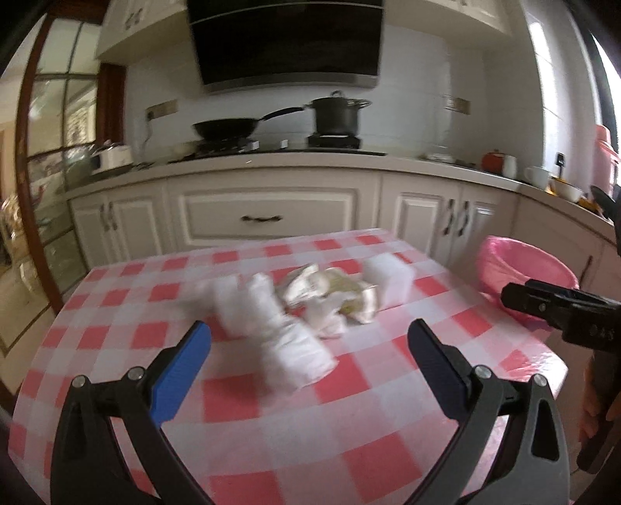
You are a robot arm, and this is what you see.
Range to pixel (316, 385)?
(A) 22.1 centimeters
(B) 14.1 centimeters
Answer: A
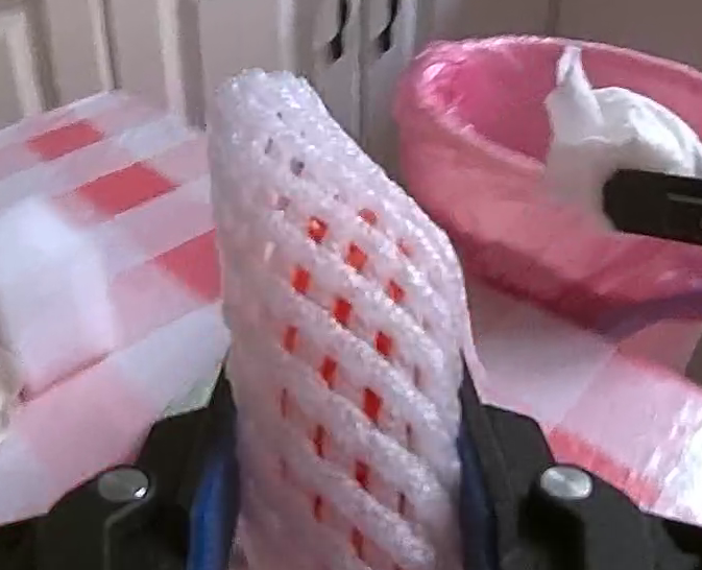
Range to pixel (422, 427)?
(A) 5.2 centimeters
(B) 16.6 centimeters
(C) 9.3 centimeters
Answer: C
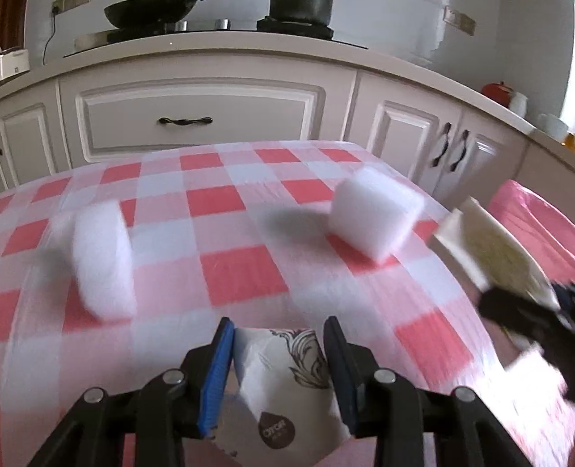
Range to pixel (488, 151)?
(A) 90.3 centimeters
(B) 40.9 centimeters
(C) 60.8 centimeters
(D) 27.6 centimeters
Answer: C
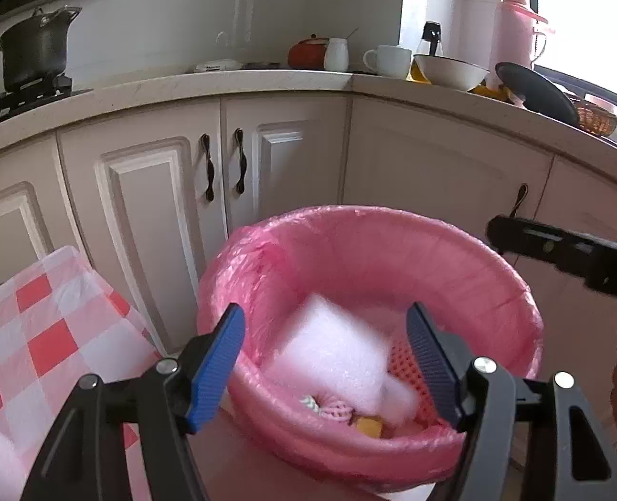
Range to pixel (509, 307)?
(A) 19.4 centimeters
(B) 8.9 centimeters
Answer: A
